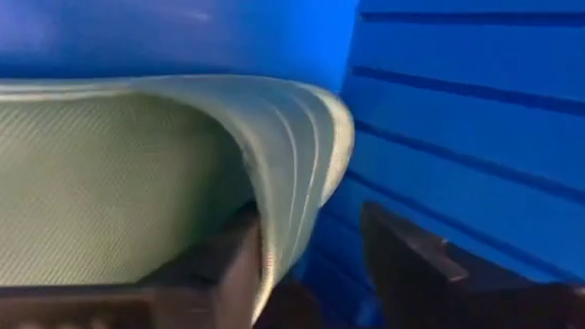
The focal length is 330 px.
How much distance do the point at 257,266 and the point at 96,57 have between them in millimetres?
96

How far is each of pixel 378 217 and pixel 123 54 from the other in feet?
0.361

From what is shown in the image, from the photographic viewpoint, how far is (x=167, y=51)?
0.134m

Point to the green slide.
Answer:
(117, 180)

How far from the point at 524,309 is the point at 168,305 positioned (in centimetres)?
4.7

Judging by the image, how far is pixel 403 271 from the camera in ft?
0.259

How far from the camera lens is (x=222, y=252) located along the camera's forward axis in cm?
6.8

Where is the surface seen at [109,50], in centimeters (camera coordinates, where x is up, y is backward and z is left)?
(4.3, -12.1, 6.8)

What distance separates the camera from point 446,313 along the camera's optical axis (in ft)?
0.207

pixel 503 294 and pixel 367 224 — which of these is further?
pixel 367 224

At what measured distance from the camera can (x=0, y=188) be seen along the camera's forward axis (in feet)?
0.305

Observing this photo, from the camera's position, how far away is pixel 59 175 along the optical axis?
0.102 meters

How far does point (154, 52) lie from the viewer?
0.429 feet

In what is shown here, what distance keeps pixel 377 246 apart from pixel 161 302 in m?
0.070

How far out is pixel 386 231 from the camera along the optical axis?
0.284ft

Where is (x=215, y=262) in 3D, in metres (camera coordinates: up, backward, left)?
(-0.019, -0.064, 0.015)

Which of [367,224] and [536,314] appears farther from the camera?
[367,224]
